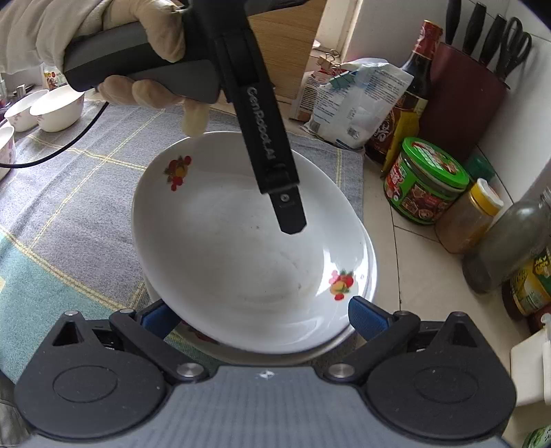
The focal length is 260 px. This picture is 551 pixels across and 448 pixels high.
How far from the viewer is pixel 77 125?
313mm

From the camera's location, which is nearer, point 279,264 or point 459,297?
point 279,264

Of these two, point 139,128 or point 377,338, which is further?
point 139,128

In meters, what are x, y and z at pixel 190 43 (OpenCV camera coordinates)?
(-0.045, -0.111, 0.112)

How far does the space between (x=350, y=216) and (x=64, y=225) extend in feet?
0.889

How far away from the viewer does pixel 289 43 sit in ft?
0.979

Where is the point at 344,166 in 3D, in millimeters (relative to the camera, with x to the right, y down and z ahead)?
(103, -94, 326)

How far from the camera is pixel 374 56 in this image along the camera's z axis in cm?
33.1

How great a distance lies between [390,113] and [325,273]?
282 millimetres

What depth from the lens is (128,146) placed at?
0.958ft

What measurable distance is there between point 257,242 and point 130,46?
0.504ft

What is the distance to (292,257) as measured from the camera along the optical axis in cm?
16.6

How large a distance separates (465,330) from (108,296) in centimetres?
22.7

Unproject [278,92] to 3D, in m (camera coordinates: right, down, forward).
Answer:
(0.016, -0.216, 0.342)

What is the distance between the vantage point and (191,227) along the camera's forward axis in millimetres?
158

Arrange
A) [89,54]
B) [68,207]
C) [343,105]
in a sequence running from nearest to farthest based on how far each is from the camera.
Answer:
[89,54] → [68,207] → [343,105]

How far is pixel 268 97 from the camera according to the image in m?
0.098

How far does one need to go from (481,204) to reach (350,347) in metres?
0.233

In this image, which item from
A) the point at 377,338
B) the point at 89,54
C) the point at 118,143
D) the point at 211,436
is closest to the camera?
the point at 211,436

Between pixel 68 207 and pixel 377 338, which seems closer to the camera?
pixel 377 338

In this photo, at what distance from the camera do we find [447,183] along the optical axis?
23.5 centimetres

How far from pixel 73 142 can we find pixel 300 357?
0.401m

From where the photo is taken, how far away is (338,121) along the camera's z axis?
1.102ft
